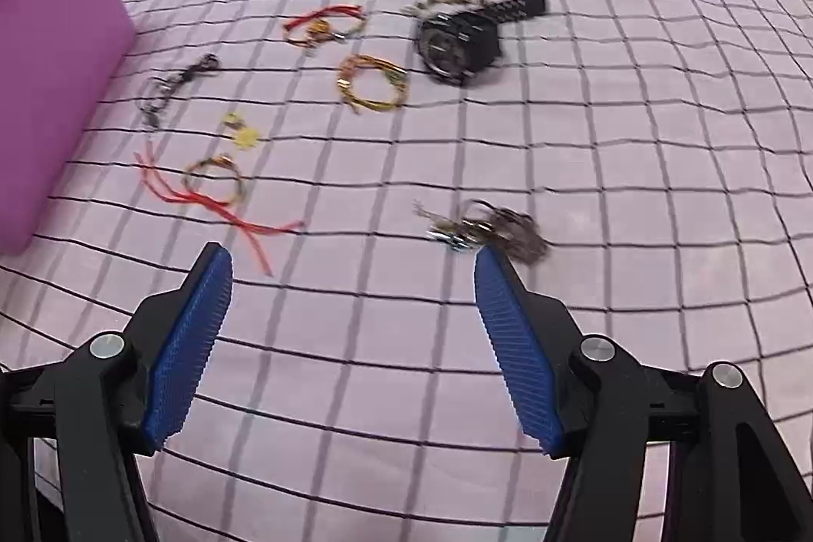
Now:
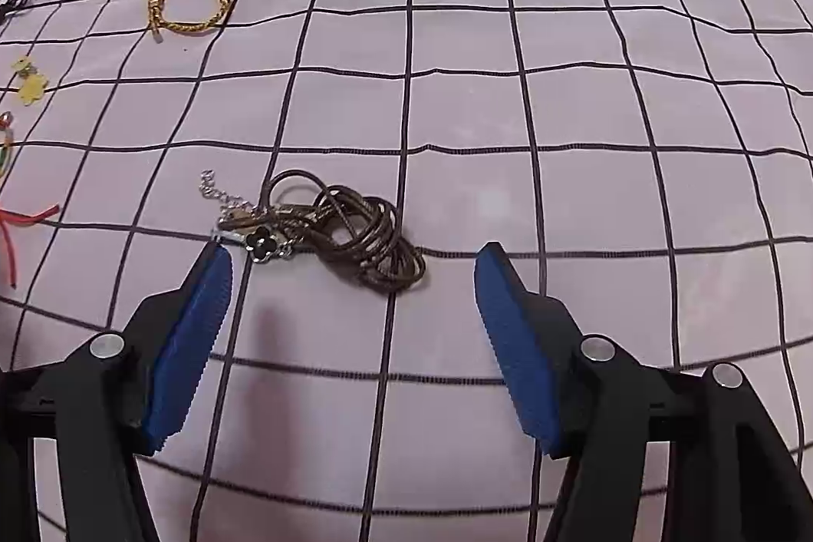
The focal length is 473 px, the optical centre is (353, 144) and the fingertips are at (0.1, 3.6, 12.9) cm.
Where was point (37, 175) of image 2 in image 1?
[276, 200]
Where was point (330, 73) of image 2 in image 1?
[482, 143]
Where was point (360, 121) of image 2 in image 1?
[504, 173]
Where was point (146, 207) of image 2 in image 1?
[376, 221]
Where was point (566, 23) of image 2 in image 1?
[620, 113]
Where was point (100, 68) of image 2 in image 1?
[308, 128]
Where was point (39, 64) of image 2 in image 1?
[247, 119]
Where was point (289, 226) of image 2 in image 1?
[475, 229]
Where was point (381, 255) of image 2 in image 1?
[529, 242]
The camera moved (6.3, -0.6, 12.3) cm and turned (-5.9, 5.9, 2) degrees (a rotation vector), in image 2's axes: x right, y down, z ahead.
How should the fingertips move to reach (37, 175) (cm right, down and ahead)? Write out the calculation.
In image 1: (276, 200)
Lens distortion: too large to triangulate
Depth: about 18.4 cm
Right of the camera: about -14.8 cm
Down from the camera: about 1.4 cm
Offset = (right, down, depth) - fingertips = (-14.8, 1.4, 18.4) - (0.1, 3.6, 12.9) = (-14.9, -2.2, 5.5) cm
Is that point where the fingertips would close? no
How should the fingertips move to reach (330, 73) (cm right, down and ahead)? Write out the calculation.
In image 1: (482, 143)
Lens distortion: small
Without the rotation = (482, 143) rotated by (5.9, -5.9, -2) degrees = (431, 91)
Parallax in x = 431 - 330 = 101 px
Pixels from centre = 431 - 353 = 78 px
Depth = (focal length * move right - pixels from centre * move ahead) / parallax = (473 * 6.3 - 78 * 12.3) / 101 = (2979.9 - 959.4) / 101 = 2020.5 / 101 = 20.0 cm
Right of the camera = (x - centre x) * depth / focal length = (330 - 353) * 20.0 / 473 = -1.0 cm
Down from the camera = (y - centre y) * depth / focal length = (73 - 144) * 20.0 / 473 = -3.0 cm
Offset = (right, down, depth) - fingertips = (-1.0, -3.0, 20.0) - (0.1, 3.6, 12.9) = (-1.1, -6.6, 7.1) cm
Is that point where the fingertips would close? no
